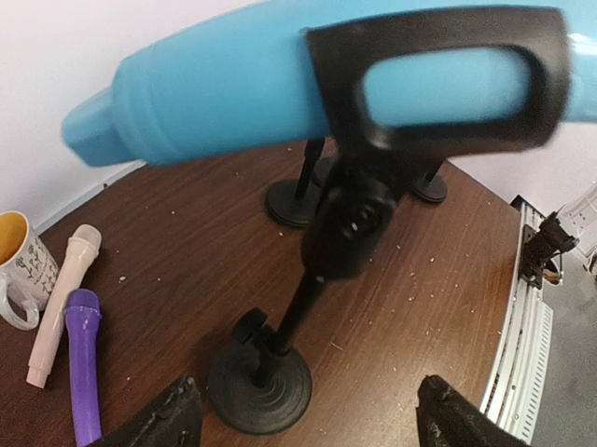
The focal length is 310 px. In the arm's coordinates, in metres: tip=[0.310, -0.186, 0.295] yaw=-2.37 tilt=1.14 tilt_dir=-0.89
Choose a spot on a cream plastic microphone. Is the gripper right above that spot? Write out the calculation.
Cream plastic microphone: at (84, 242)
Spot straight below the gripper: (261, 433)
Gap right in the picture ~ -0.266 m
Gap up in the picture ~ 0.196 m
Picture right, in the arm's axes = (cos(yaw), sin(yaw)) = (cos(-2.37), sin(-2.37)) = (-0.717, -0.697)
Picture up, in the arm's axes = (-sin(yaw), cos(yaw)) = (0.697, -0.717)
Move = gap right * picture right + gap up * picture up = -0.266 * (-0.717, -0.697) + 0.196 * (0.697, -0.717) = (0.327, 0.045) m
Target = tip + move = (0.310, -0.186) + (0.327, 0.045) = (0.637, -0.141) m
Distance to move = sqrt(0.327**2 + 0.045**2) = 0.330 m
Lined up (within 0.02 m)? 0.330 >= 0.02, so no
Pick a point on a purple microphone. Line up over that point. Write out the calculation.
Purple microphone: at (81, 312)
Spot straight below the gripper: (261, 433)
Gap right in the picture ~ -0.229 m
Gap up in the picture ~ 0.099 m
Picture right, in the arm's axes = (cos(yaw), sin(yaw)) = (cos(-2.37), sin(-2.37)) = (-0.717, -0.697)
Picture up, in the arm's axes = (-sin(yaw), cos(yaw)) = (0.697, -0.717)
Move = gap right * picture right + gap up * picture up = -0.229 * (-0.717, -0.697) + 0.099 * (0.697, -0.717) = (0.233, 0.089) m
Target = tip + move = (0.310, -0.186) + (0.233, 0.089) = (0.543, -0.097) m
Distance to move = sqrt(0.233**2 + 0.089**2) = 0.249 m
Lined up to begin with (within 0.02 m)? 0.249 >= 0.02, so no
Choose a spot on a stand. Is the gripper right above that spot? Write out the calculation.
Stand: at (291, 199)
Spot straight below the gripper: (261, 433)
Gap right in the picture ~ 0.020 m
Gap up in the picture ~ 0.361 m
Picture right, in the arm's axes = (cos(yaw), sin(yaw)) = (cos(-2.37), sin(-2.37)) = (-0.717, -0.697)
Picture up, in the arm's axes = (-sin(yaw), cos(yaw)) = (0.697, -0.717)
Move = gap right * picture right + gap up * picture up = 0.020 * (-0.717, -0.697) + 0.361 * (0.697, -0.717) = (0.237, -0.273) m
Target = tip + move = (0.310, -0.186) + (0.237, -0.273) = (0.547, -0.459) m
Distance to move = sqrt(0.237**2 + (-0.273)**2) = 0.362 m
Lined up (within 0.02 m)? 0.362 >= 0.02, so no
